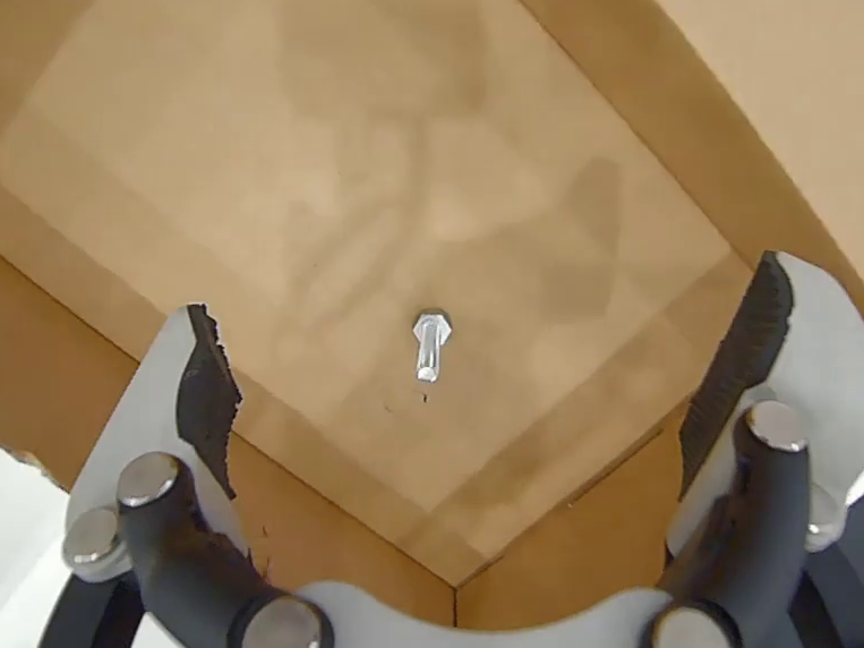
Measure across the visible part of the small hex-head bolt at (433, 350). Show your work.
True span ~ 2.8 cm
Edges: (431, 312), (436, 381)
Apparent span = sqrt((436 - 431)**2 + (381 - 312)**2) = 69 px
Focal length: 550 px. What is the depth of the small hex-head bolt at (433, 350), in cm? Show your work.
Depth = focal length * true span / apparent span = 550 * 2.8 / 69 = 22.3 cm
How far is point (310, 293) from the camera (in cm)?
21.3
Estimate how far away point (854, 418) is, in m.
0.084
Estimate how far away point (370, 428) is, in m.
0.233
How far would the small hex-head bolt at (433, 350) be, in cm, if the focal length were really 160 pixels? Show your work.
Depth = focal length * true span / apparent span = 160 * 2.8 / 69 = 6.5 cm
